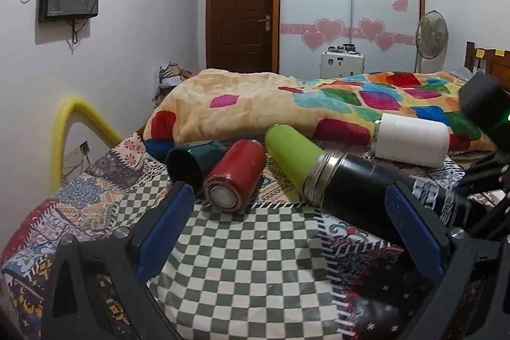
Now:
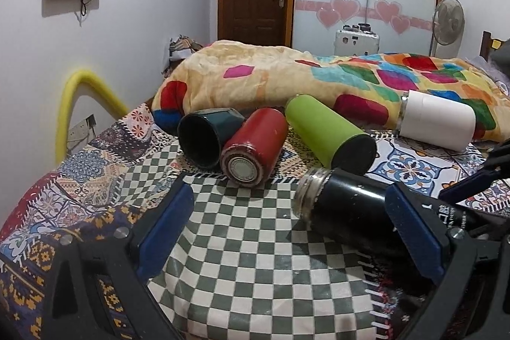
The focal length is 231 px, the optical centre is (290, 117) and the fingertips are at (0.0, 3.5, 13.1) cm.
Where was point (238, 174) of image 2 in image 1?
[220, 201]
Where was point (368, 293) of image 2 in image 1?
[334, 304]
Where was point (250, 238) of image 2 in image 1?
[230, 257]
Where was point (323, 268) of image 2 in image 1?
[294, 281]
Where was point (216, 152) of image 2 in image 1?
[200, 182]
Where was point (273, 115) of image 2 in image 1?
[252, 147]
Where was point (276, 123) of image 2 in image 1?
[254, 154]
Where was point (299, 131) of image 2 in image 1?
[277, 159]
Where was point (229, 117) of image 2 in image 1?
[211, 150]
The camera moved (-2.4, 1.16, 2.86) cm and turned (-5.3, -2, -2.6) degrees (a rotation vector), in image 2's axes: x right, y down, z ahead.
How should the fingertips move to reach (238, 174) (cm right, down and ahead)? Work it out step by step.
Same point in image 1: (220, 201)
Lens distortion: too large to triangulate
Depth ≈ 24.3 cm
Right of the camera ≈ -5.6 cm
Down from the camera ≈ 6.2 cm
From the fingertips = (right, down, depth) − fingertips = (-5.6, 6.2, 24.3) − (0.0, 3.5, 13.1) = (-5.6, 2.7, 11.2) cm
If I closed now, would that point be between the fingertips? no
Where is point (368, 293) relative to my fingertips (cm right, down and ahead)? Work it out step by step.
Same point in image 1: (334, 304)
Lens distortion: too large to triangulate
Depth ≈ 13.3 cm
Right of the camera ≈ 6.1 cm
Down from the camera ≈ 13.7 cm
From the fingertips = (right, down, depth) − fingertips = (6.1, 13.7, 13.3) − (0.0, 3.5, 13.1) = (6.1, 10.2, 0.2) cm
If I closed now, would that point be between the fingertips? no
